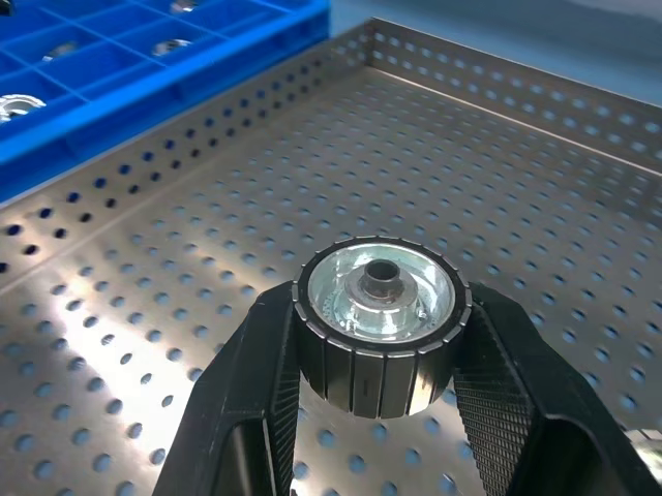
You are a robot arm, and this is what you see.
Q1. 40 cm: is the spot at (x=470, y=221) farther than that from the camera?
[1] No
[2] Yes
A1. 1

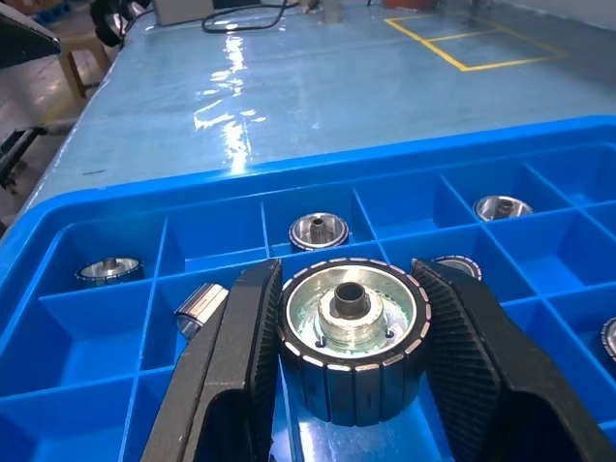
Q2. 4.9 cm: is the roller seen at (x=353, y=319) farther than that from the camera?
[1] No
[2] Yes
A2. 2

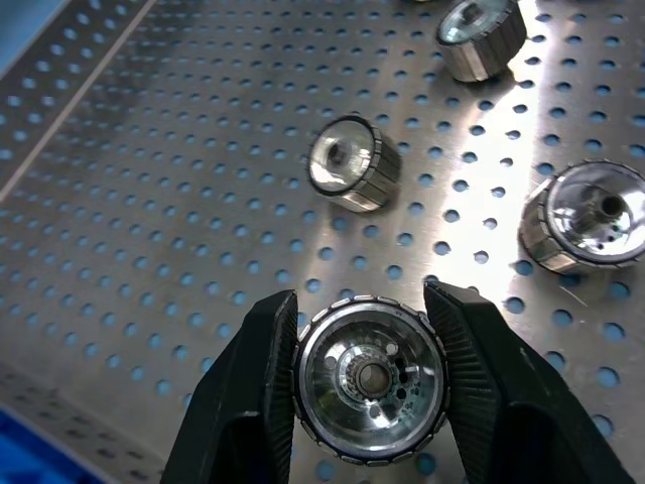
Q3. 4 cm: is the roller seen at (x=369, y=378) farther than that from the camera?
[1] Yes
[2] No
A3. 1

